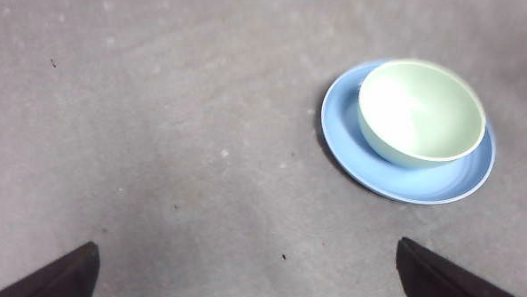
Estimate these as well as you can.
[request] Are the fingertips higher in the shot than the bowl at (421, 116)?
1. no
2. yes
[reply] 1.
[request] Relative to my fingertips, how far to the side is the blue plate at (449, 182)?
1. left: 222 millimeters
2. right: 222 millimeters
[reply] 2.
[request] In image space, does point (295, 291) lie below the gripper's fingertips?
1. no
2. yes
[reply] 2.
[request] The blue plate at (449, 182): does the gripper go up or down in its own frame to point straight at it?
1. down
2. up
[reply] 1.
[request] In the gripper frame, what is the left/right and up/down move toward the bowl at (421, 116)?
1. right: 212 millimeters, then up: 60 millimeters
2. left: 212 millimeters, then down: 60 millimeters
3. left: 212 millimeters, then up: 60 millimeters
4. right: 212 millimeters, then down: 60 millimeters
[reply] 4.
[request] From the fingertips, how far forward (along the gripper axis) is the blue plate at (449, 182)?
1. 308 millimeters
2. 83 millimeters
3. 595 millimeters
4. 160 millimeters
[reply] 1.
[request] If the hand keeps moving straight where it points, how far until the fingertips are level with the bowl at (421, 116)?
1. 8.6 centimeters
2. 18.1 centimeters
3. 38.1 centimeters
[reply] 3.
